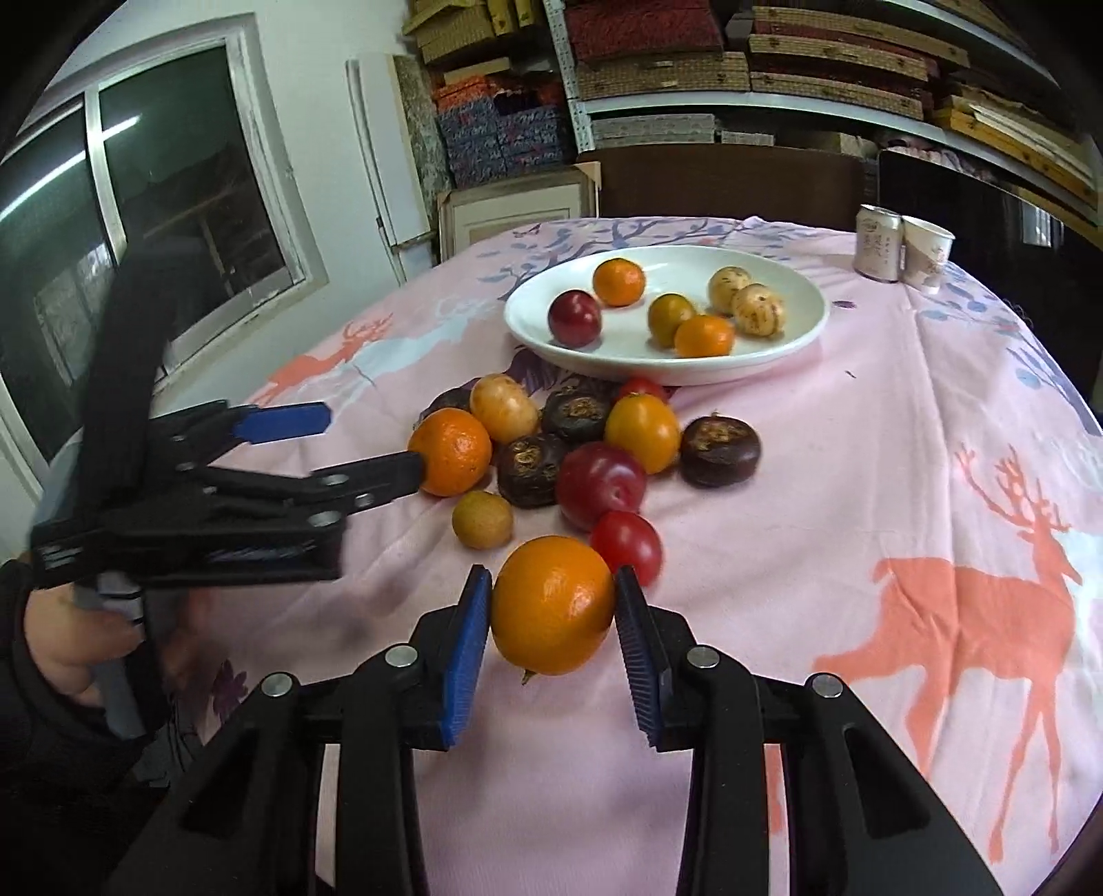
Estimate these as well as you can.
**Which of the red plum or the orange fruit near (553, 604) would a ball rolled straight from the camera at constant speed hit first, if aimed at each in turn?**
The orange fruit

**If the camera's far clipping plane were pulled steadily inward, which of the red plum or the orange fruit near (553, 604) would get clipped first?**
The red plum

